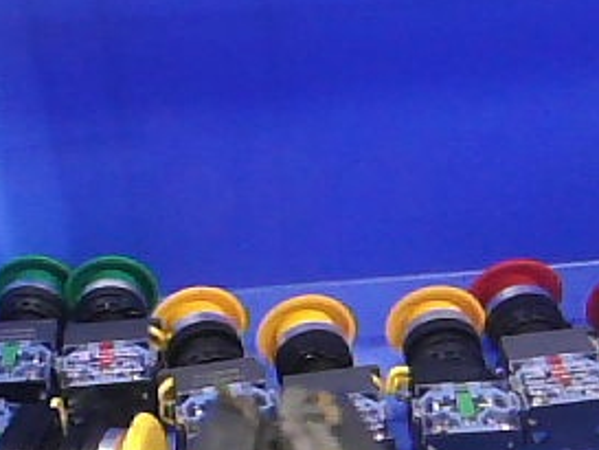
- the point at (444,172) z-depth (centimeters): 46
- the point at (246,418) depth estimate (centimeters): 11
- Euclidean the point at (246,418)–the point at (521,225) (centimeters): 38
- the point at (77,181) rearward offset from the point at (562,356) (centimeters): 6
